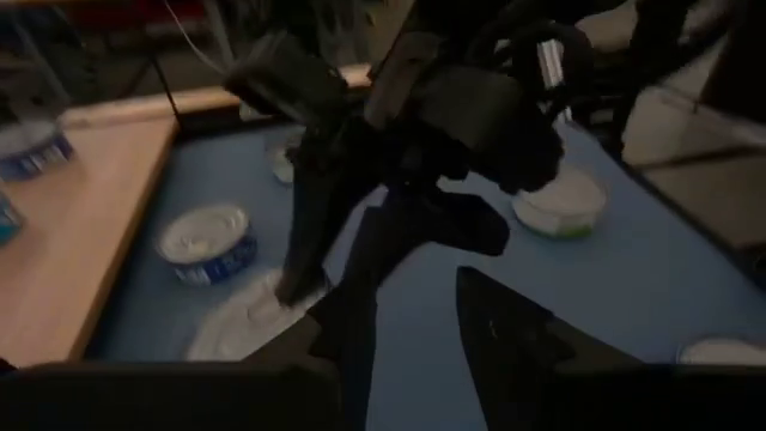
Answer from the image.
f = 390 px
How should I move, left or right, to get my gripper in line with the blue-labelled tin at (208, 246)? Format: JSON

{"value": "left"}

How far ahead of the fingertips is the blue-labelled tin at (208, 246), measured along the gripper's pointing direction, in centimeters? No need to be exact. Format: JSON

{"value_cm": 22}

